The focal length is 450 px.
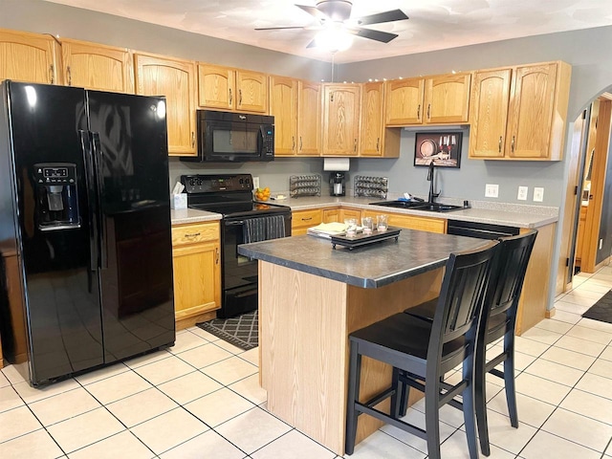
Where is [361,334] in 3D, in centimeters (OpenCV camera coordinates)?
(25, 47, 204)

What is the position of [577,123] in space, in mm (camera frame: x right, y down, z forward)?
(2339, -912, 3924)

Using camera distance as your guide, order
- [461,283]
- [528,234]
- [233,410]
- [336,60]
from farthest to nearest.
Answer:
1. [336,60]
2. [233,410]
3. [528,234]
4. [461,283]

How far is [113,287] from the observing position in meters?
2.87

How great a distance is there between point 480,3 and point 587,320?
278cm

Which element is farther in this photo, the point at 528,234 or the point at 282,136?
the point at 282,136

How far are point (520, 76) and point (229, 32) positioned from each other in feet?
8.10

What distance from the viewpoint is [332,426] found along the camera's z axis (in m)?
2.15

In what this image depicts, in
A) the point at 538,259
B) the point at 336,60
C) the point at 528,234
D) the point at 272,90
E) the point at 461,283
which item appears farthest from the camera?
the point at 336,60

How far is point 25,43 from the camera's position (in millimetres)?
2875

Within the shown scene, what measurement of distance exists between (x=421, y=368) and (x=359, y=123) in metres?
3.46

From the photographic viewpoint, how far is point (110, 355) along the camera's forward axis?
2916mm

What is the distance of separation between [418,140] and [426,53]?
0.86 meters

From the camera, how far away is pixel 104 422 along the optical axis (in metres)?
2.38

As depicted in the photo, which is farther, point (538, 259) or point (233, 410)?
point (538, 259)

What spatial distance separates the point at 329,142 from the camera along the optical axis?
16.0 ft

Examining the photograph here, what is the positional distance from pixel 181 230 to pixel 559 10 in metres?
3.13

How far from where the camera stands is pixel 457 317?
183cm

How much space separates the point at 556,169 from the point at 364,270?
2805 mm

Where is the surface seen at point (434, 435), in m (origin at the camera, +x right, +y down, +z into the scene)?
(0.51, 0.82, 1.82)

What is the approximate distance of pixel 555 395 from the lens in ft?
8.89

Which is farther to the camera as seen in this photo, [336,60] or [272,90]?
[336,60]

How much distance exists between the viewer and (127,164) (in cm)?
283
